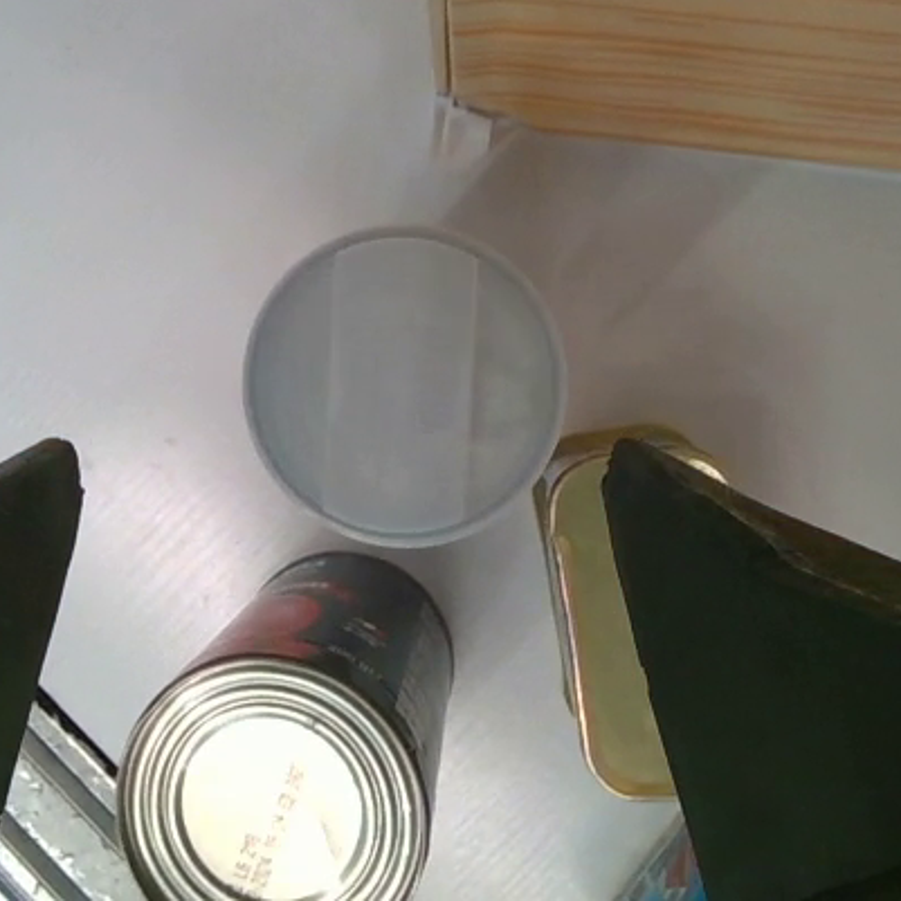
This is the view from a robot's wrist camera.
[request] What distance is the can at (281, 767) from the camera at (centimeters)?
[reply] 19.8
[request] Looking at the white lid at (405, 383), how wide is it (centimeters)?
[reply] 6.5
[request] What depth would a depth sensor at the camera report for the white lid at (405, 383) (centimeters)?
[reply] 17.7
